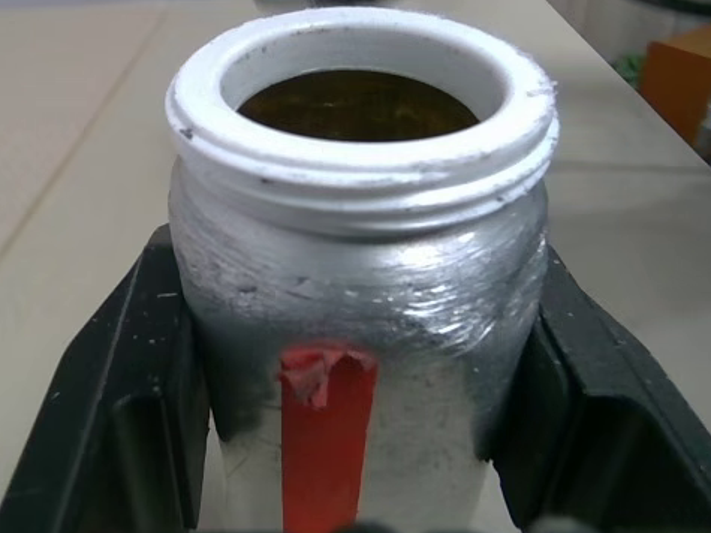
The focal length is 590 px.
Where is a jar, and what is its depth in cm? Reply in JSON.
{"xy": [392, 253], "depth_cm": 5.4}
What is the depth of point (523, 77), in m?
0.06
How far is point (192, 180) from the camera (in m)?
0.06
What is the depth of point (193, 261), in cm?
6.3
